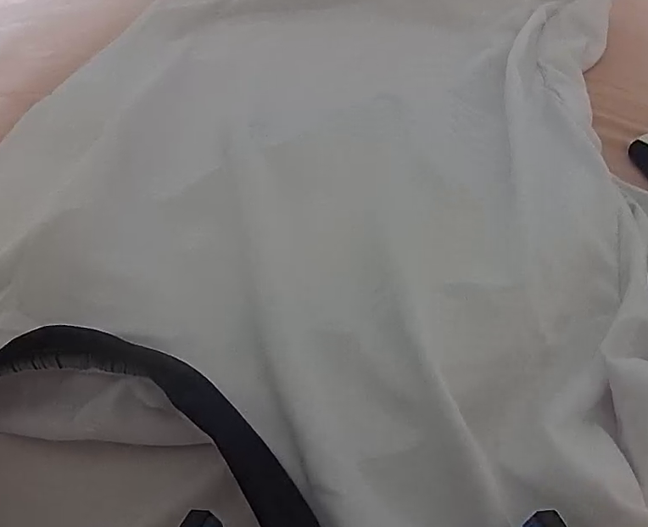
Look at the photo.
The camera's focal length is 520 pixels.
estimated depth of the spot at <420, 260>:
15.0 cm
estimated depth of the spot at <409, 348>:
13.0 cm
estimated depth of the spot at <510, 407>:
11.9 cm
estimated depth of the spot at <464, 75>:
23.8 cm
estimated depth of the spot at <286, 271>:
15.3 cm
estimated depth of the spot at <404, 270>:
14.7 cm
